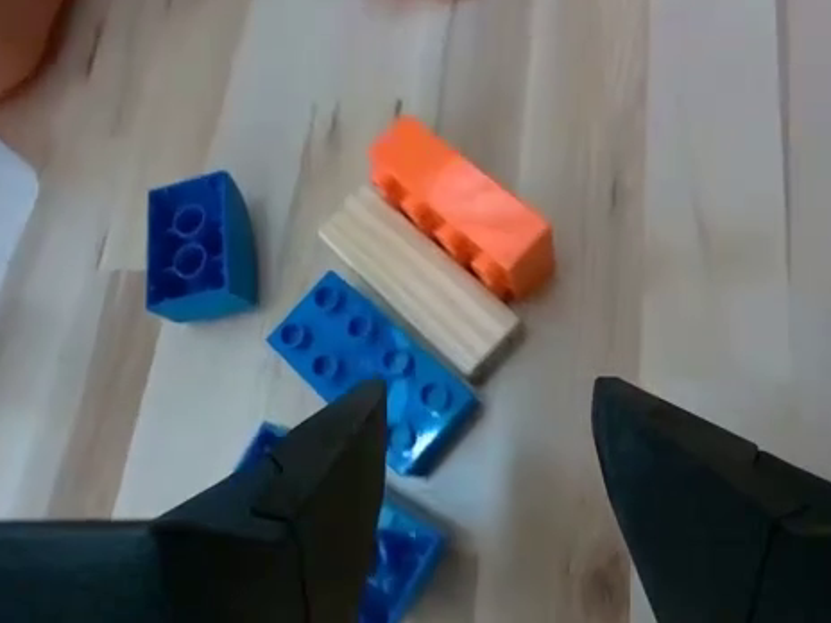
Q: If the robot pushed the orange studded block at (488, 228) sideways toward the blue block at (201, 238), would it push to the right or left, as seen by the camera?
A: left
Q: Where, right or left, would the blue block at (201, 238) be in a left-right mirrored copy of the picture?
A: right
